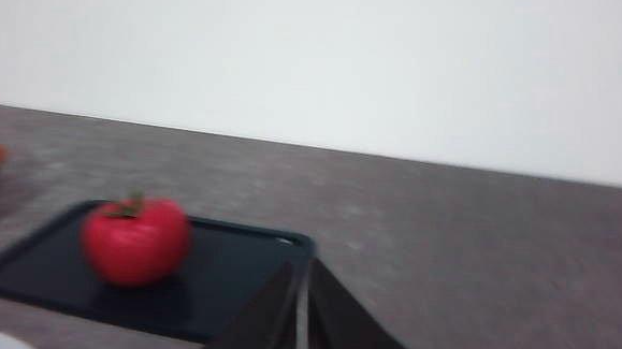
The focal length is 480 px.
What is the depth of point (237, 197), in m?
0.591
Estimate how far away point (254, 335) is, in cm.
8.5
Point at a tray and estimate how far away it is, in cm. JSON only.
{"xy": [239, 280], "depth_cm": 42.8}
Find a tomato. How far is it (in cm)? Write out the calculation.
Pixel: (135, 240)
Edge pixels: (125, 199), (151, 281)
Apparent span = √((151 - 125)² + (281 - 199)²) = 86 px
True span ≈ 7.4 cm
Distance = focal length × true span / apparent span = 480 × 7.4 / 86 = 41.3 cm
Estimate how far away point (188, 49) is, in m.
0.761
